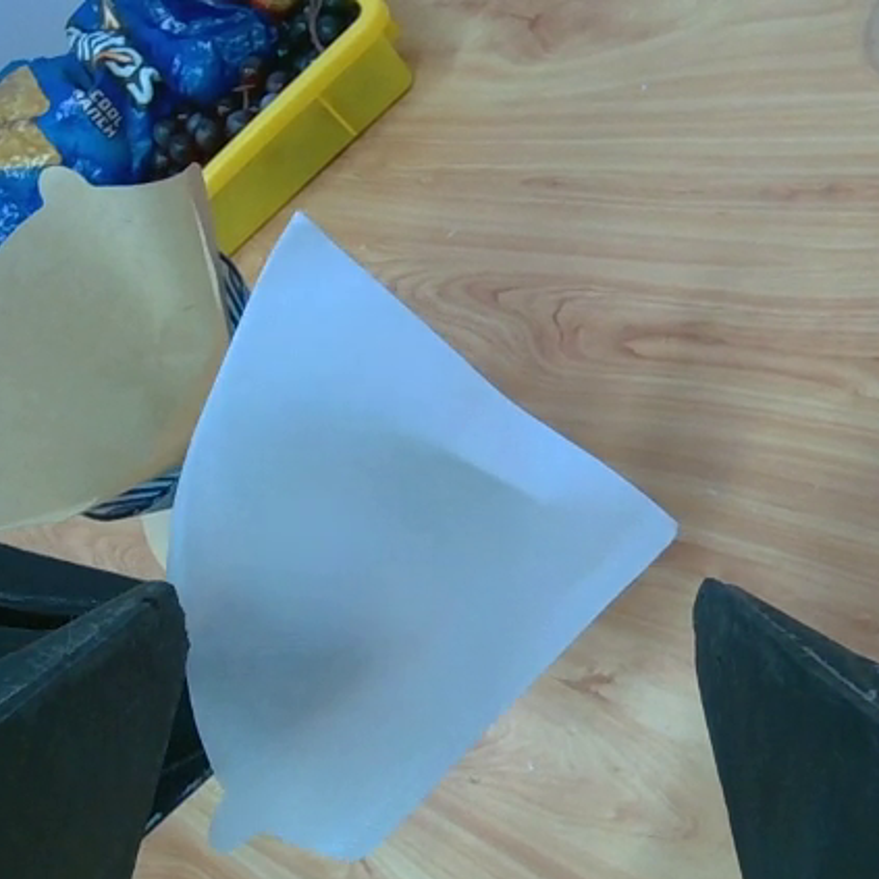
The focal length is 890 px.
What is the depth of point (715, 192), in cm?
42.1
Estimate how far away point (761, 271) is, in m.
0.396
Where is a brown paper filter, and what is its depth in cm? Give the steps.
Location: (90, 337)
Endpoints: (83, 181), (83, 508)
Size in the image = 508 - 181 = 327 px
Actual size ≈ 10.1 cm
Depth = focal length * actual size / size in the image = 890 * 10.1 / 327 = 27.5 cm
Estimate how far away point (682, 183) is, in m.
0.431
